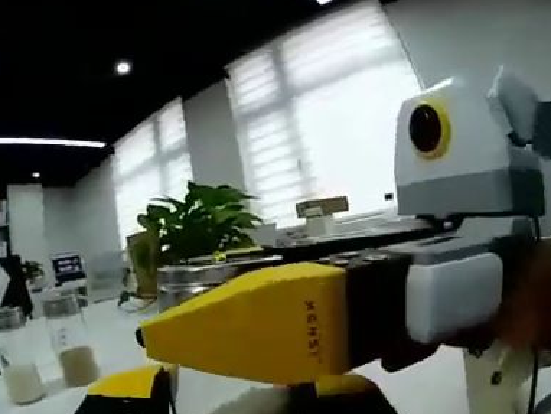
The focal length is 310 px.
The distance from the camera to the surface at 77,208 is 480.9 cm.
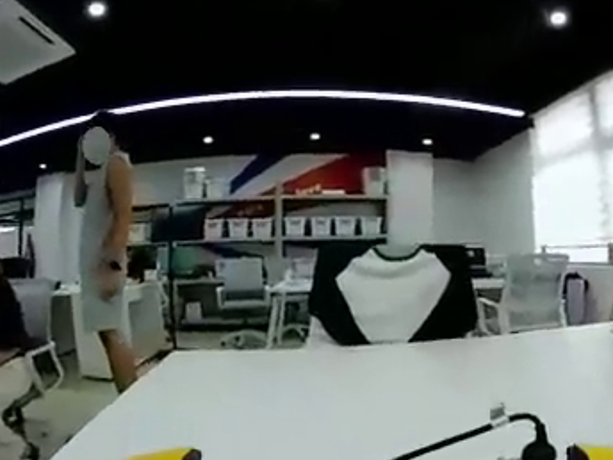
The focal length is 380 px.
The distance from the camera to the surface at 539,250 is 365.7 cm.
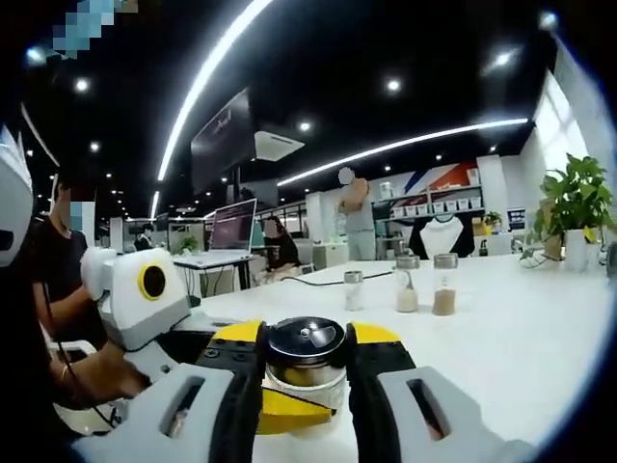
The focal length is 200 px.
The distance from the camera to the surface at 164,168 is 334.7 cm.
